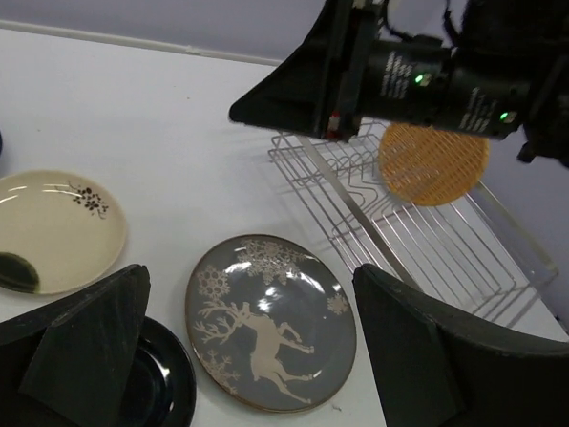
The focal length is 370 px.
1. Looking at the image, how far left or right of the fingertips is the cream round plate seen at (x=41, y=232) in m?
0.228 m to the left
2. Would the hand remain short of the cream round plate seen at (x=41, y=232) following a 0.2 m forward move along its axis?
no
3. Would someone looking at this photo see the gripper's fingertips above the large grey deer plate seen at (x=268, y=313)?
yes
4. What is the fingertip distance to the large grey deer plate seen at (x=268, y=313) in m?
0.302 m
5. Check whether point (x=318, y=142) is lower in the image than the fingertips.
no
